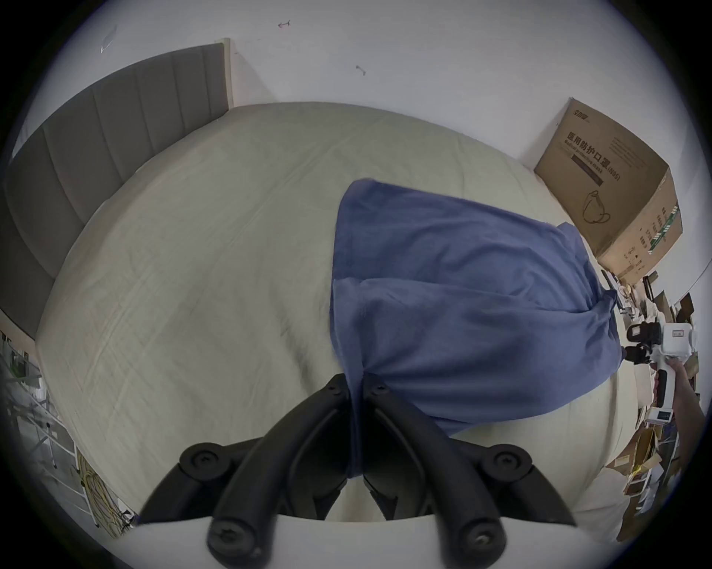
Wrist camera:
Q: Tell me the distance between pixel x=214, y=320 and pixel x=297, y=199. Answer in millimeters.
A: 184 mm.
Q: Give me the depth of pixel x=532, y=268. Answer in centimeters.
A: 23.5 cm.
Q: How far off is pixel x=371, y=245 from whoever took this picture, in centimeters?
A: 22.6 cm.
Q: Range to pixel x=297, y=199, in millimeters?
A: 260 mm.
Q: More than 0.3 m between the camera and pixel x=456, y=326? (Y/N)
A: N.
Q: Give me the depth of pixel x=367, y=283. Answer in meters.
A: 0.189 m.
